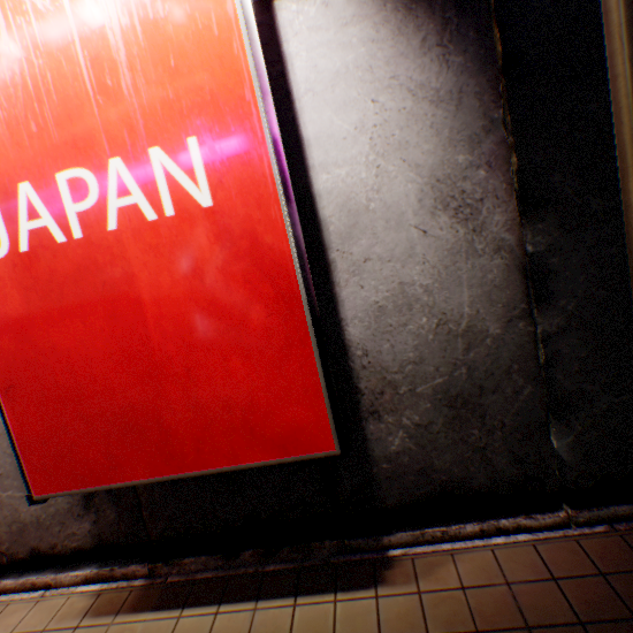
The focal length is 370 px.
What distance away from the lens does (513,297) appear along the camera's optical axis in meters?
3.13

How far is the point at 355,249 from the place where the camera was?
10.4ft

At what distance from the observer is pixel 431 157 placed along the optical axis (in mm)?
2965

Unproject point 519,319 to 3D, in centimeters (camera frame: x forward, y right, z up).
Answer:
(317, 174, -1)

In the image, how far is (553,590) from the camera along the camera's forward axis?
2.86 meters

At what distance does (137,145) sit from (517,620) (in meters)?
4.27

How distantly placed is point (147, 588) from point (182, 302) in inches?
118

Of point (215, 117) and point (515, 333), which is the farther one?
point (515, 333)

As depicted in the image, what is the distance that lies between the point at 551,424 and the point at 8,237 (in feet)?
15.4

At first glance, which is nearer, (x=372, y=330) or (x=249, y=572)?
(x=372, y=330)

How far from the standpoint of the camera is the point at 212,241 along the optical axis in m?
2.58

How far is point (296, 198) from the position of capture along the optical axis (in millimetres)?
3124

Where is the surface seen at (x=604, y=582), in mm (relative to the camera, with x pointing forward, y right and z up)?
(2836, 2136, -1963)

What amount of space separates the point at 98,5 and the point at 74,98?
61 centimetres

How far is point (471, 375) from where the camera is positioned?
3294 millimetres

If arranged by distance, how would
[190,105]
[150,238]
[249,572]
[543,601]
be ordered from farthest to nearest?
[249,572], [543,601], [150,238], [190,105]

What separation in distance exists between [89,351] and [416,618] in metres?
3.19

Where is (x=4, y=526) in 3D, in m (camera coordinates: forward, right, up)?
(4.05, -3.36, -2.25)

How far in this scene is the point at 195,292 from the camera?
2.66 m

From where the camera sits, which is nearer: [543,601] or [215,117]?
[215,117]

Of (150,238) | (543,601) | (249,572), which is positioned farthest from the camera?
(249,572)

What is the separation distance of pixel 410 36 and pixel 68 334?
3518 mm

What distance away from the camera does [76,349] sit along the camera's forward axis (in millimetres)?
2832
